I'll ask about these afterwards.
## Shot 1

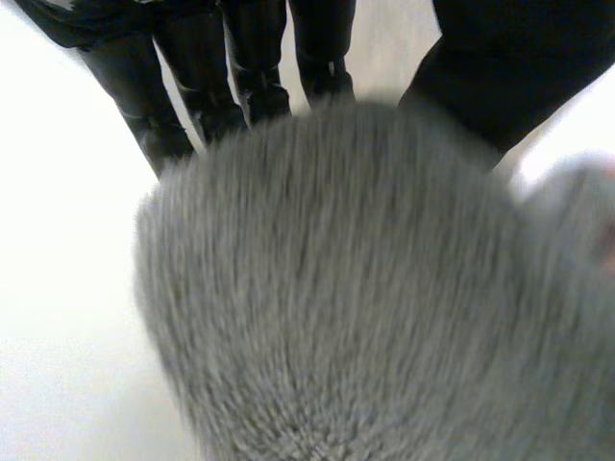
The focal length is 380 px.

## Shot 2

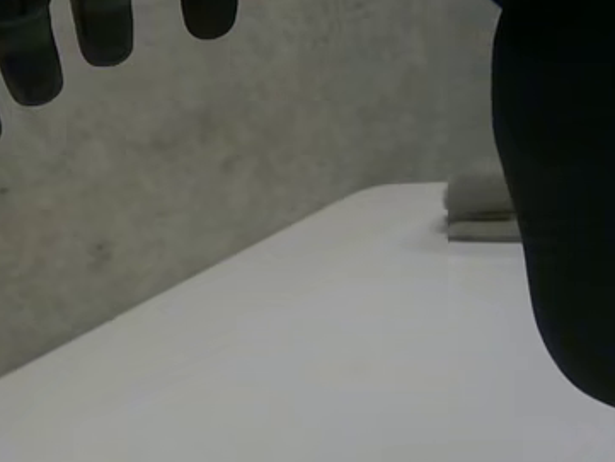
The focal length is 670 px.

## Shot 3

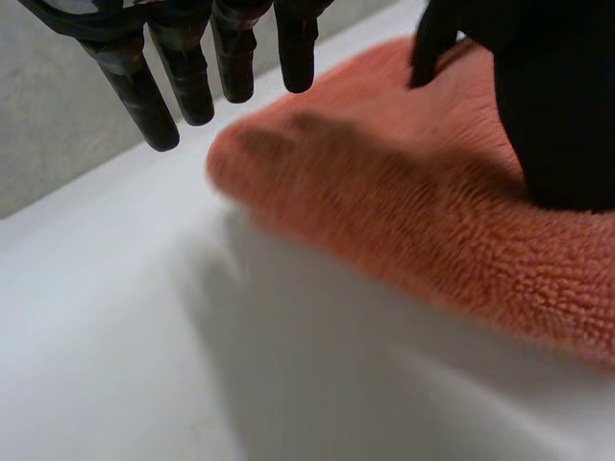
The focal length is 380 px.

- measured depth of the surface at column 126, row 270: 27.1 cm
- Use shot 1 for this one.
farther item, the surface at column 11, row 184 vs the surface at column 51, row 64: the surface at column 51, row 64
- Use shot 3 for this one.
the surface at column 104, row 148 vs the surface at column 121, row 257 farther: the surface at column 104, row 148
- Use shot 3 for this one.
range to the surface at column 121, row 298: 25.0 cm
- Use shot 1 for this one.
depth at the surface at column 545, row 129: 48.0 cm
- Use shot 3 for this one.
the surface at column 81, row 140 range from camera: 52.4 cm
